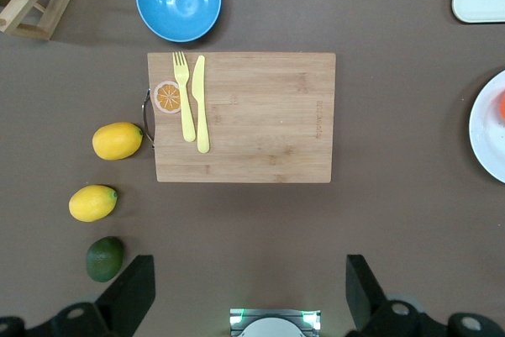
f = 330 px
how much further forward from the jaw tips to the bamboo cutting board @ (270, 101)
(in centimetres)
Around 42.9 centimetres forward.
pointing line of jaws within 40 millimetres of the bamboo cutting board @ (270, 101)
No.
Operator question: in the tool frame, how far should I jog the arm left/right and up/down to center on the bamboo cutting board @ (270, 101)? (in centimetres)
Shift 0.7 centimetres right and 9.2 centimetres up.
